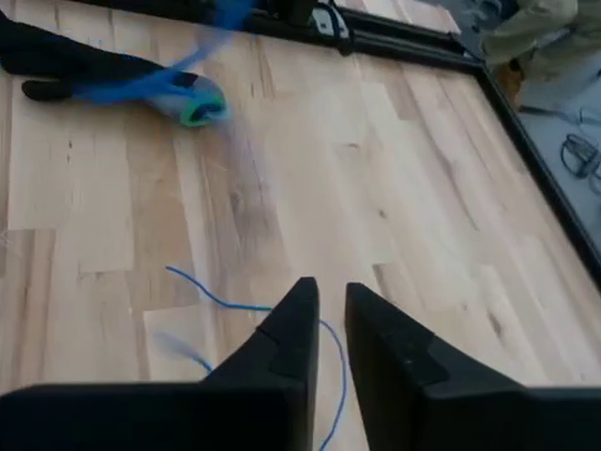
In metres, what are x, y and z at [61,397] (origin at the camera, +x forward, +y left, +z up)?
(0.034, 0.020, -0.015)

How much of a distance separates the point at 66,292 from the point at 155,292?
61mm

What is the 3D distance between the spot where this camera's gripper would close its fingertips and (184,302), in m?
0.23

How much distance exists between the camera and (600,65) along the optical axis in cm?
331.2

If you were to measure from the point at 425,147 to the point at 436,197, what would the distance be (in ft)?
0.27

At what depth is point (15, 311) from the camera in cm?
26.9

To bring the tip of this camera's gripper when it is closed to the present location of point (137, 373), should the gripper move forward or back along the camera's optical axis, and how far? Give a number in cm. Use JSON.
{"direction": "forward", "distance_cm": 17.2}

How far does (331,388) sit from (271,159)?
0.23 metres

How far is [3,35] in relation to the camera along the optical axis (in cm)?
33.7

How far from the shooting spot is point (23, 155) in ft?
1.05

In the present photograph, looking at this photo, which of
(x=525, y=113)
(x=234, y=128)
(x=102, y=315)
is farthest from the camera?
(x=525, y=113)

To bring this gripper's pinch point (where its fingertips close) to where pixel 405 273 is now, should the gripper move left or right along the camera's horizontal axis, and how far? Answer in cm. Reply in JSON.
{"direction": "right", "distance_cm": 10.0}

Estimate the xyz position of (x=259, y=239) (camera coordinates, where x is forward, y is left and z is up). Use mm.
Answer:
(374, 38, -13)

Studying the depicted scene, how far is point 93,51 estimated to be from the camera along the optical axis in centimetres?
36.2

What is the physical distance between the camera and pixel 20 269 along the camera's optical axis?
0.28 m

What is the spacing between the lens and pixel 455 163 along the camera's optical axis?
558mm

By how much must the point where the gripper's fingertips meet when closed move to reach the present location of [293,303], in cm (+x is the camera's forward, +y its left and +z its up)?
(-2.1, 1.0, 0.2)

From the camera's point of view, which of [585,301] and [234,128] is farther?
[585,301]

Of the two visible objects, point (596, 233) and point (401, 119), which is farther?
point (596, 233)

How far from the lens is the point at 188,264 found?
33.4 cm

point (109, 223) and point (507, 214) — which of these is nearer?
point (109, 223)

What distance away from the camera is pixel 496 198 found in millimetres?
559

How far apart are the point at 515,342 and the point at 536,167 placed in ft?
1.02

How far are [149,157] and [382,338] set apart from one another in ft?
1.12

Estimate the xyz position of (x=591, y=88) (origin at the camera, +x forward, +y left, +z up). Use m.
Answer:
(3.034, -2.173, 1.024)

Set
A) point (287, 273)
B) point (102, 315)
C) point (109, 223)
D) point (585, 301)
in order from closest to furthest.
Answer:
point (102, 315), point (109, 223), point (287, 273), point (585, 301)

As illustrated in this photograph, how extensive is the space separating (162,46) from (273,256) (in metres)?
0.27
